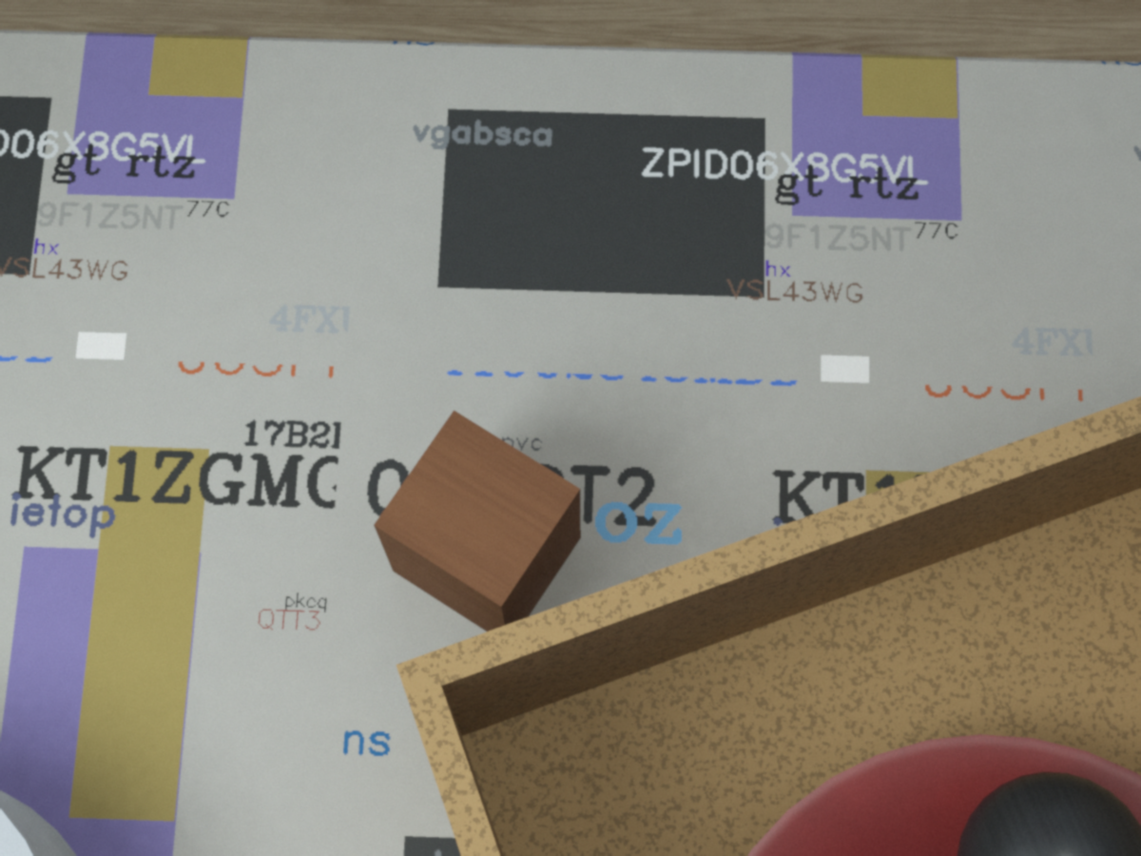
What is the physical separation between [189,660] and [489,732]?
77mm

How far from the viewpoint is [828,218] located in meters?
0.52

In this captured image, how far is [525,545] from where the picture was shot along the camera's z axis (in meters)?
0.45

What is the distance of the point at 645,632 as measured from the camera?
43.5cm

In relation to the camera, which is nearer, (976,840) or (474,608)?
(976,840)

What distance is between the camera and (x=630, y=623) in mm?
419

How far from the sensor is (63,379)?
20.01 inches

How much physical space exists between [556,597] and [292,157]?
14.0 centimetres

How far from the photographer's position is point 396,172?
1.722 ft

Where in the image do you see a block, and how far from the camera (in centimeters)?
(480, 525), 44.7 centimeters

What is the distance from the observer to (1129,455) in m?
0.44

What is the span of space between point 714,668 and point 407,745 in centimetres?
7.8

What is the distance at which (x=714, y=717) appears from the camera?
478 mm

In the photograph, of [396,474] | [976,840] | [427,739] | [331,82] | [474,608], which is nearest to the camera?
[427,739]

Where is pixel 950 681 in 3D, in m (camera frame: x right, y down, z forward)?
(0.093, 0.062, 0.480)

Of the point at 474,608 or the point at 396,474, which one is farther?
the point at 396,474

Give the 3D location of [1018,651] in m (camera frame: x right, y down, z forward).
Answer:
(0.110, 0.055, 0.482)

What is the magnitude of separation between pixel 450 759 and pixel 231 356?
151 millimetres
